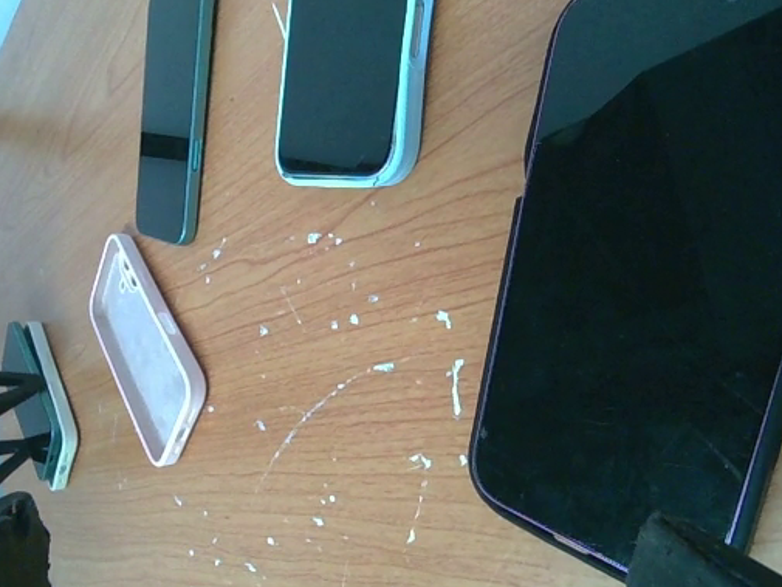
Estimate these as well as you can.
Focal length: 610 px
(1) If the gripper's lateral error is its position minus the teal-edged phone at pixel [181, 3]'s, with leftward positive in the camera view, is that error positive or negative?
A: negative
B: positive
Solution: A
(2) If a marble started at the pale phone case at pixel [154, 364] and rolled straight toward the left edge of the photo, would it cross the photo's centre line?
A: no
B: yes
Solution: A
